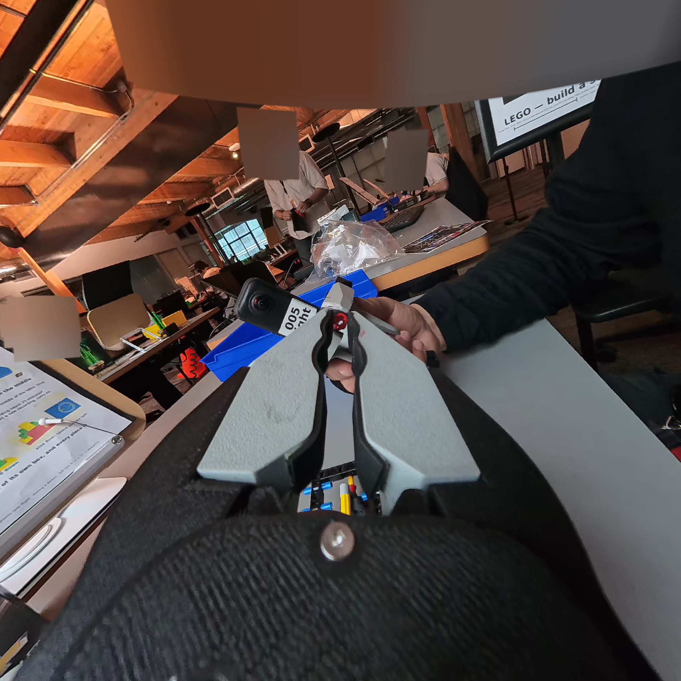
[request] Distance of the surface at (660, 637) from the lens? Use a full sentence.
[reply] The camera's distance to the surface at (660, 637) comes out to 12 centimetres.
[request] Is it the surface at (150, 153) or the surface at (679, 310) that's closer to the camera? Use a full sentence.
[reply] Of the surface at (150, 153) and the surface at (679, 310), the lower depth value goes to the surface at (679, 310).
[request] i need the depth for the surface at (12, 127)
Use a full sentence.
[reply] The camera sees the surface at (12, 127) at a depth of 341 centimetres.
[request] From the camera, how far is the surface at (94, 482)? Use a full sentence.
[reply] In this image, the depth of the surface at (94, 482) is roughly 48 centimetres.
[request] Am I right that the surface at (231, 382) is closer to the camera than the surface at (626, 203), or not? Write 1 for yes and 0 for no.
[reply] 1
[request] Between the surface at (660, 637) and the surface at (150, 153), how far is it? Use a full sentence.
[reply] The 3D distance between the surface at (150, 153) and the surface at (660, 637) comes to 563 centimetres.
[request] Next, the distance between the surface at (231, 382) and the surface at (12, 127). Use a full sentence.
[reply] The actual distance between the surface at (231, 382) and the surface at (12, 127) is close to 568 centimetres.
